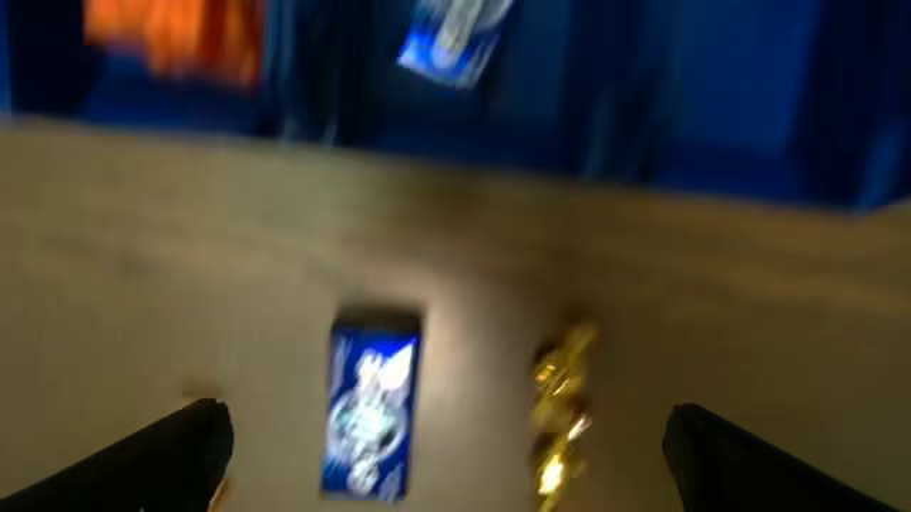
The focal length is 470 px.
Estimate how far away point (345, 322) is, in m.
0.209
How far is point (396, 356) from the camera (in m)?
0.186
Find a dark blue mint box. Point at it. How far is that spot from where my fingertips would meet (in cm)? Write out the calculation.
Where the fingertips would meet: pixel (454, 403), depth ≈ 9.9 cm
Dark blue mint box: pixel (375, 354), depth ≈ 18.6 cm
Forward = object depth − fingertip depth = 18.6 − 9.9 = 8.7 cm
Right of the fingertips ≈ -3.1 cm
Down from the fingertips ≈ 0.7 cm
Straight-line distance = √(forward² + right² + down²) = √(8.7² + (-3.1)² + 0.7²) = 9.3 cm
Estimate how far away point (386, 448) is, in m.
0.194
